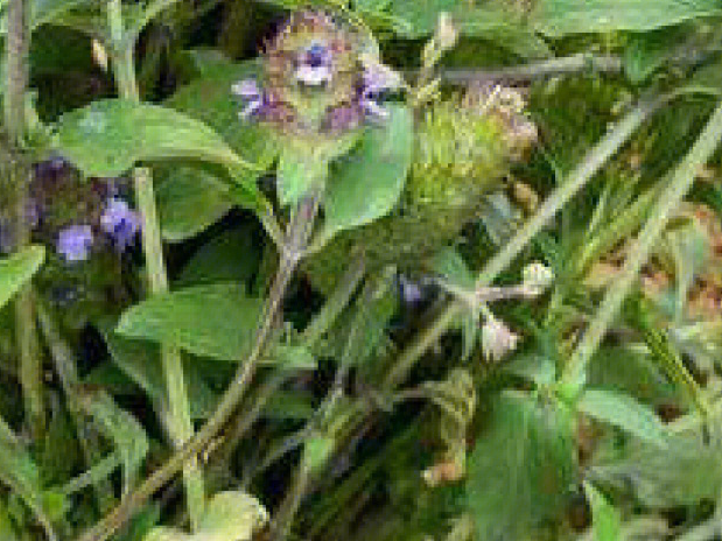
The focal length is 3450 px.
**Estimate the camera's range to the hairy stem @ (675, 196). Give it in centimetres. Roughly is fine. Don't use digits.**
sixty-four centimetres

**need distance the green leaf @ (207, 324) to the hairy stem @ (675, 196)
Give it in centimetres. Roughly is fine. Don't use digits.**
nine centimetres

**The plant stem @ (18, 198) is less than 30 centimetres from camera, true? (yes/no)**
no

